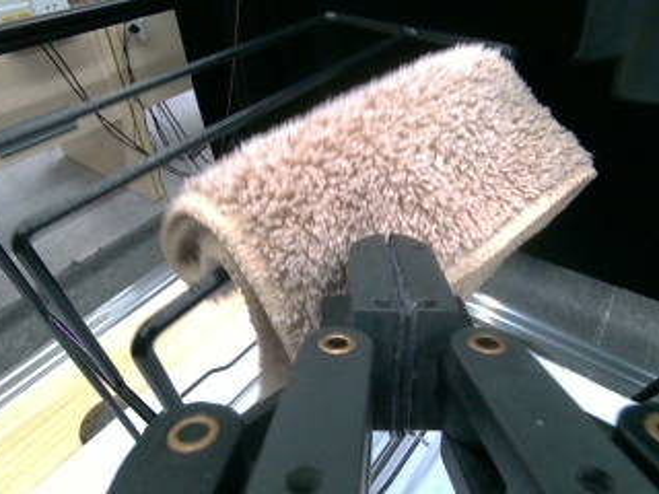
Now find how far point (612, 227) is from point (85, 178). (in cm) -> 175.0
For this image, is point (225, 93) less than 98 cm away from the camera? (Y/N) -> N
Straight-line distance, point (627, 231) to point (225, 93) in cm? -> 108.7
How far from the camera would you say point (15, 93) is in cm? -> 112.1
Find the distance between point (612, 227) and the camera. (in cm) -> 104.8
